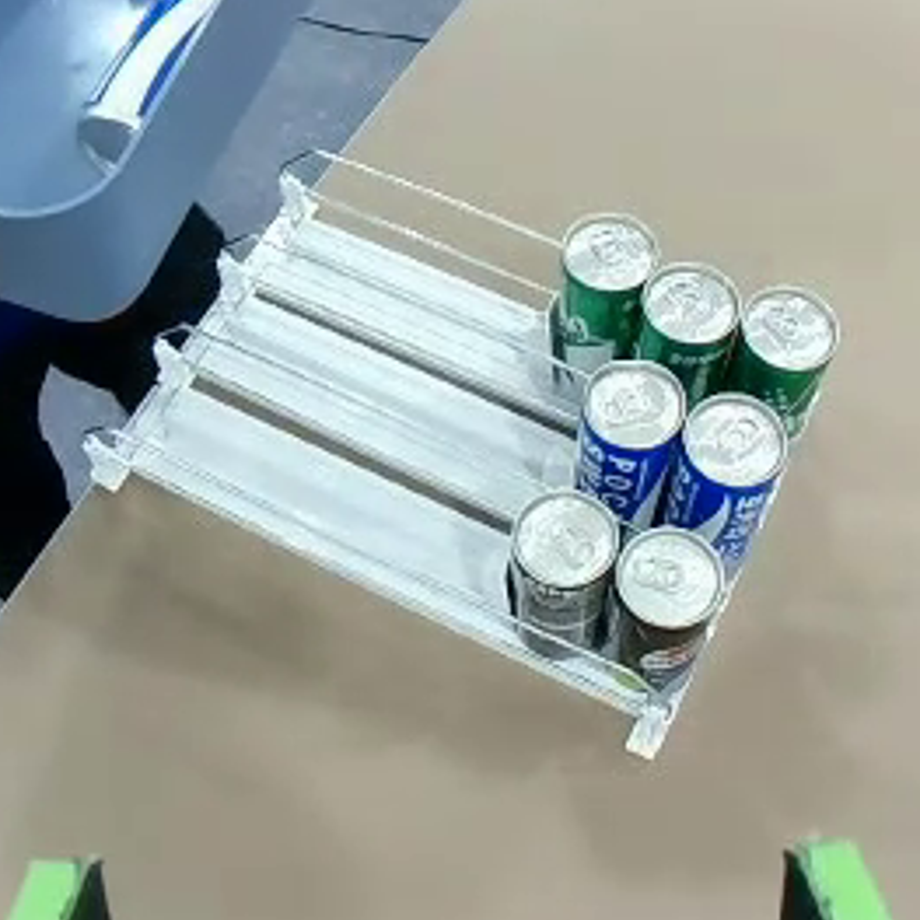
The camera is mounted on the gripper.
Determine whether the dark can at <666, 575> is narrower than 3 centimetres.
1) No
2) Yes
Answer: 1
